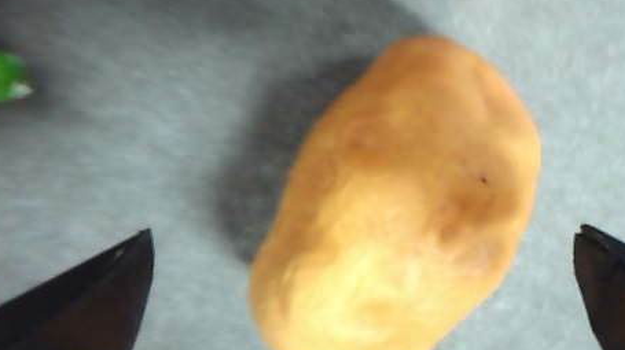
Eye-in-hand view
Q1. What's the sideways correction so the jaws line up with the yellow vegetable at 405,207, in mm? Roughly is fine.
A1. 9 mm right

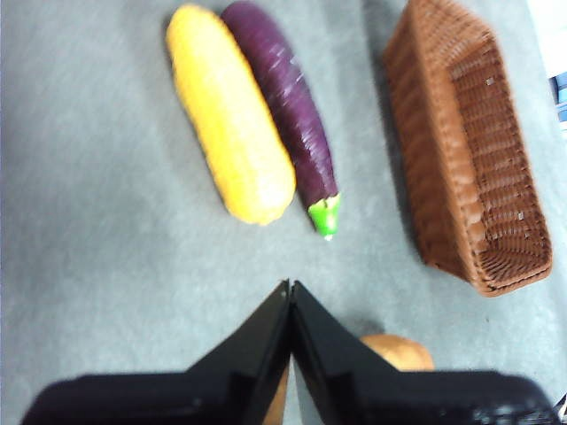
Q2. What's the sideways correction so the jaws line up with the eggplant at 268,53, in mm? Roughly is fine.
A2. 14 mm left

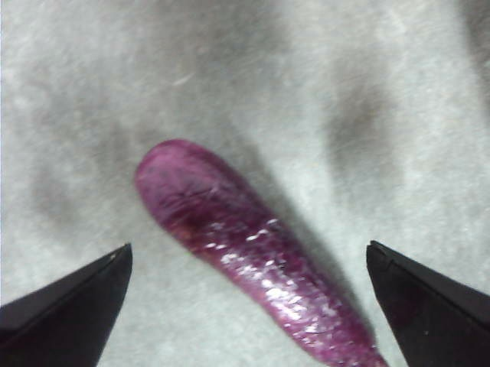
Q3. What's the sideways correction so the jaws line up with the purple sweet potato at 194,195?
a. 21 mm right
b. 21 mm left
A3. b. 21 mm left

